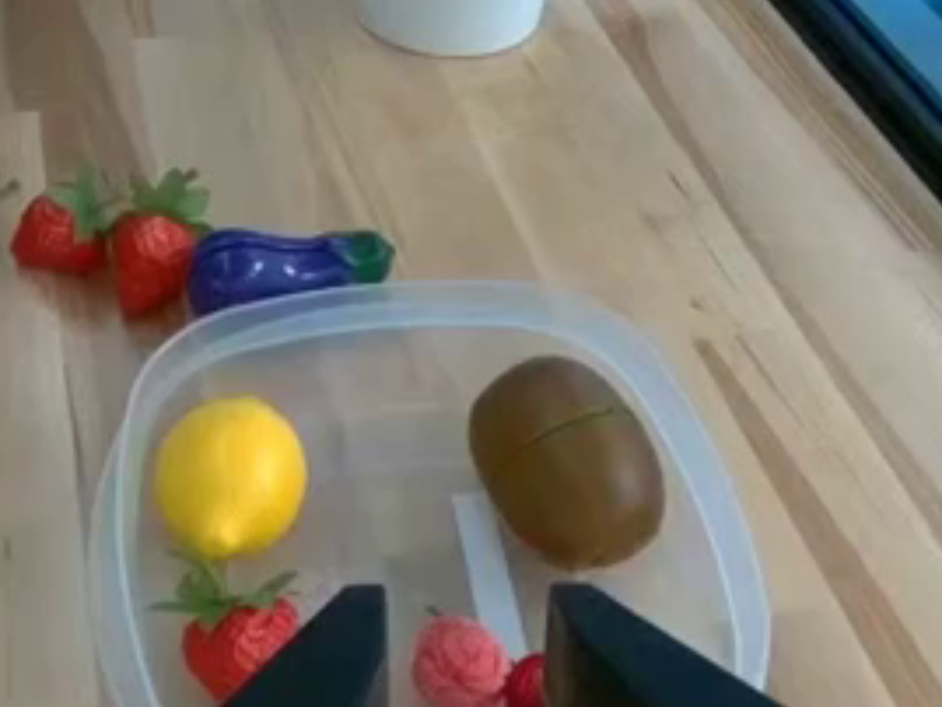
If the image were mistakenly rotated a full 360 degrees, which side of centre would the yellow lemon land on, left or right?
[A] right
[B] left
[B] left
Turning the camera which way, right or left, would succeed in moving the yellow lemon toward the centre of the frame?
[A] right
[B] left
[B] left
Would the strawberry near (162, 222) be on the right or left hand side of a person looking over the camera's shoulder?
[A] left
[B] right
[A] left
